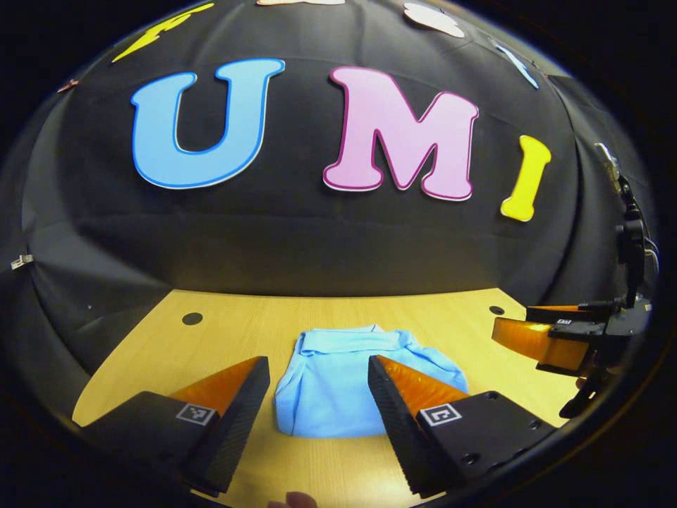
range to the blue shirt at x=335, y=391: 28.4 cm
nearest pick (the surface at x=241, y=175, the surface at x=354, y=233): the surface at x=241, y=175
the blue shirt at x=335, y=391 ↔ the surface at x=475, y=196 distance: 53.8 cm
